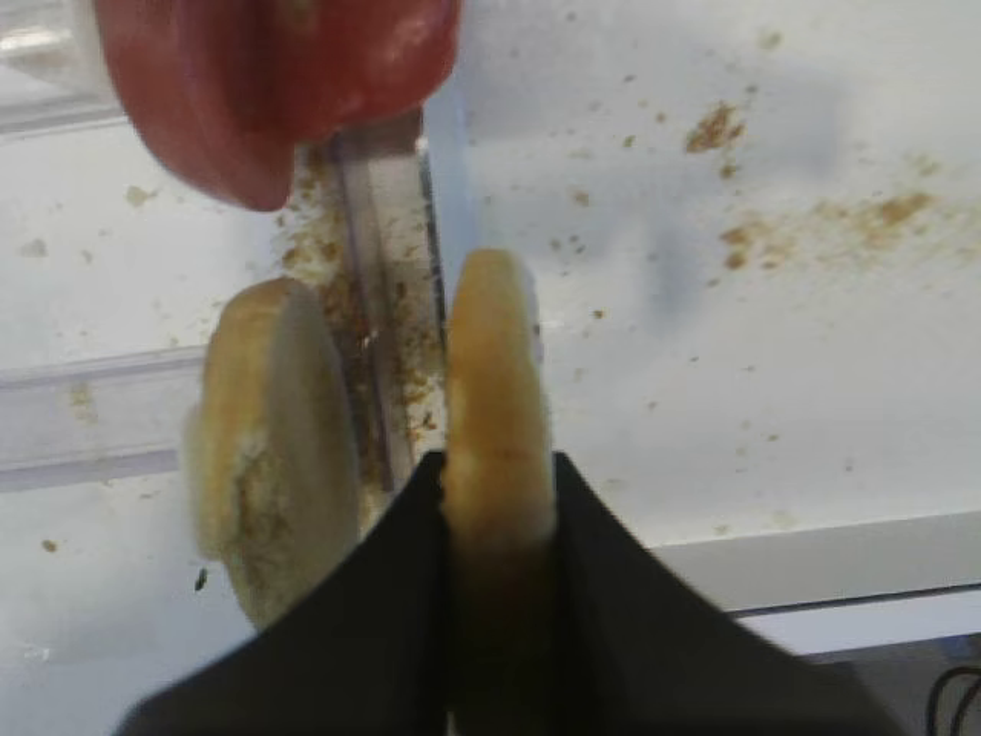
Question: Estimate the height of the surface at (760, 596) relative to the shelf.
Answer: 1.9 centimetres

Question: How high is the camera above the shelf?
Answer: 21.0 centimetres

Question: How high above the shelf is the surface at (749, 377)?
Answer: 0.0 centimetres

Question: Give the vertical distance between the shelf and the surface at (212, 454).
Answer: 8.2 centimetres

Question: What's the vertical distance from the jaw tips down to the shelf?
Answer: 10.3 centimetres

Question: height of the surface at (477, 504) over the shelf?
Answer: 13.0 centimetres

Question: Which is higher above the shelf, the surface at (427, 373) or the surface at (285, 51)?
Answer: the surface at (285, 51)

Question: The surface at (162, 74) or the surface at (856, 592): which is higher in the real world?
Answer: the surface at (162, 74)

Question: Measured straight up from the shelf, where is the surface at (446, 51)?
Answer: 6.1 centimetres

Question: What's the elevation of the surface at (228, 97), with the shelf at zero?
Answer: 6.2 centimetres

